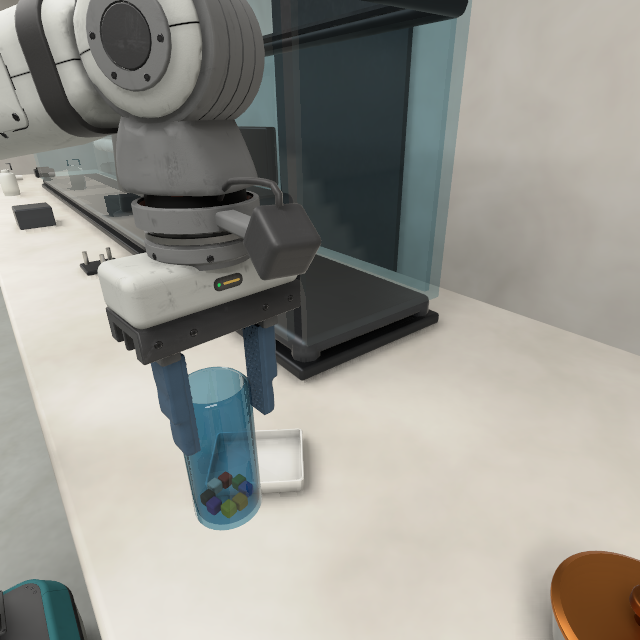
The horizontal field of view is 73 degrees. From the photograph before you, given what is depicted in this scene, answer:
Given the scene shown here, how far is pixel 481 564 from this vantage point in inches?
23.19

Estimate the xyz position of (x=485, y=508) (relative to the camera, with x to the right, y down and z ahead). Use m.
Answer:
(0.259, 0.295, 0.672)

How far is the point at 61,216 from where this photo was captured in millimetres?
2716

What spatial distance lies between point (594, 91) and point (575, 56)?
5.45 inches

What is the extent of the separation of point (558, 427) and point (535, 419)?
1.65 inches

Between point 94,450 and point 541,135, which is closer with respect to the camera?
point 94,450

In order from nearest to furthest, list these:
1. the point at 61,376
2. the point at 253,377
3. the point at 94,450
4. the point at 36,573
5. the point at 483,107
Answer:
the point at 253,377 → the point at 94,450 → the point at 61,376 → the point at 36,573 → the point at 483,107

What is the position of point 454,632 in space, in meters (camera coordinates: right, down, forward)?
(0.161, 0.373, 0.512)

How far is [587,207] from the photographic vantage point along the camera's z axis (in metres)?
1.546

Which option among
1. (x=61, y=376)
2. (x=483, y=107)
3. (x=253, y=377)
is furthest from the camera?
(x=483, y=107)

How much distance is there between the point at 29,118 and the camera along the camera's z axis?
0.223m

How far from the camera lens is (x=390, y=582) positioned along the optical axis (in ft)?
1.864

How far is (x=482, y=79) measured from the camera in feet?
5.639

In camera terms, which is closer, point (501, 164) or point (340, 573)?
point (340, 573)

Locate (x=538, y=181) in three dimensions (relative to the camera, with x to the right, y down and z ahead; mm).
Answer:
(843, -534, 1656)

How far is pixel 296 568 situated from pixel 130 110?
1.927 ft

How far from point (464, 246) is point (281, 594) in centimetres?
175.6

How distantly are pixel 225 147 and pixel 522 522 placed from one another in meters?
0.680

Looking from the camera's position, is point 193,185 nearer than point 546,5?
Yes

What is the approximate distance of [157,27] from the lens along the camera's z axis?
174 millimetres

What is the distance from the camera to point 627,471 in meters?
0.737

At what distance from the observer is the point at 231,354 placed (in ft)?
3.663

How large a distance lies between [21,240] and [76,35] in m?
2.467
